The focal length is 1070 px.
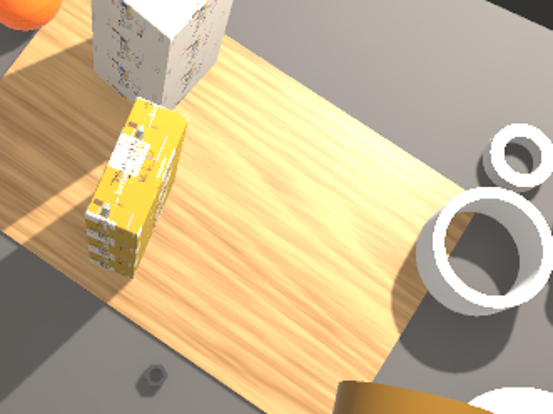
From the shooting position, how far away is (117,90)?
86.1cm

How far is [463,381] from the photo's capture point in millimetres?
856

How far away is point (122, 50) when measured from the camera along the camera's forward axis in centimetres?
76.8

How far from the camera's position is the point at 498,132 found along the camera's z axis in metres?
0.887

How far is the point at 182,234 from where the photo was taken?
2.774 feet

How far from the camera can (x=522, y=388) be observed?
2.786ft

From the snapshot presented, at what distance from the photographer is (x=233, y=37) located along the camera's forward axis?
892mm

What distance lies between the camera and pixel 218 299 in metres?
0.838
